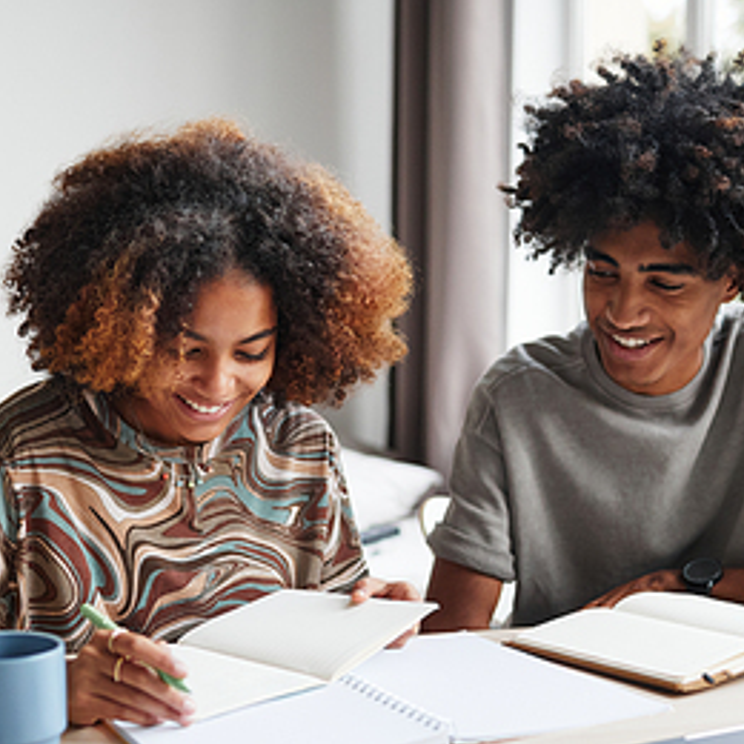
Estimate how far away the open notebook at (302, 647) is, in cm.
104.3
